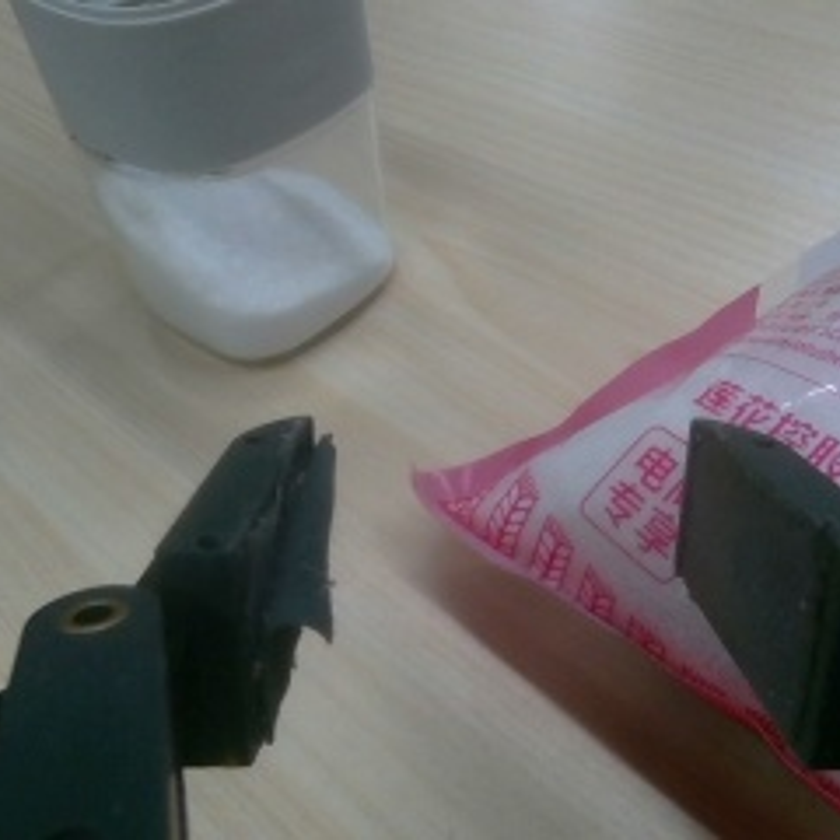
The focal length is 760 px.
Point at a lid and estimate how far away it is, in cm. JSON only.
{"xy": [190, 82], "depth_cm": 16.5}
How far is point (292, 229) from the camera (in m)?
0.208
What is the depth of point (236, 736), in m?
0.071
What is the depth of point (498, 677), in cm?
16.8
